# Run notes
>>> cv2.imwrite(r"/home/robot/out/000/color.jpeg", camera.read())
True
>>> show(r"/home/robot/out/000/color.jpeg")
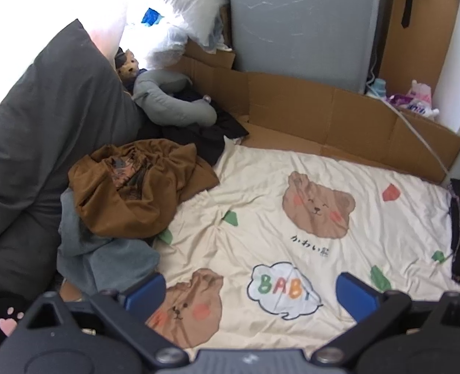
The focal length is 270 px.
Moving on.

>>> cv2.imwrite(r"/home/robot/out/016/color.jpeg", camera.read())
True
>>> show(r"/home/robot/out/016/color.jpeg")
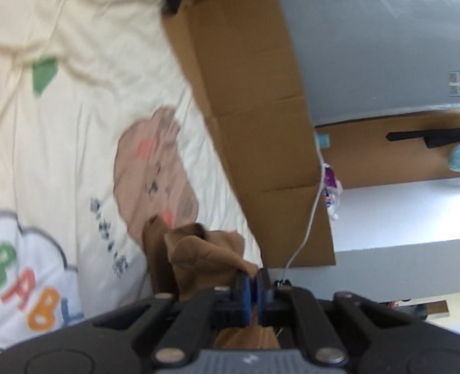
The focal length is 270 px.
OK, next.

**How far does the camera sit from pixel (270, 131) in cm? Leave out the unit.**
57.4

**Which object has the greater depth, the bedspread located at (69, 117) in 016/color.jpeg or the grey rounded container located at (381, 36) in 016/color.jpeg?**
grey rounded container

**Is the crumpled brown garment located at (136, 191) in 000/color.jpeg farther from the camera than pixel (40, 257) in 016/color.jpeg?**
Yep.

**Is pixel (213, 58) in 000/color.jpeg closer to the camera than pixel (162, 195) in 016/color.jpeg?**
Nope.

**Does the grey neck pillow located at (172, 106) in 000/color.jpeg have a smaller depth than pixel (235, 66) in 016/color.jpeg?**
Nope.

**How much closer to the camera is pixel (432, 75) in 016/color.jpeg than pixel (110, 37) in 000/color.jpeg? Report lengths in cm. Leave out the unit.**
20.6

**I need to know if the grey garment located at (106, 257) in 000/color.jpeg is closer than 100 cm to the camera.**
Yep.

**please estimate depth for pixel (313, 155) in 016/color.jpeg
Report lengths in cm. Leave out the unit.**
55.8

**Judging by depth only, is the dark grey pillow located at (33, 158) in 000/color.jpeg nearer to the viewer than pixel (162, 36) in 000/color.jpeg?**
Yep.

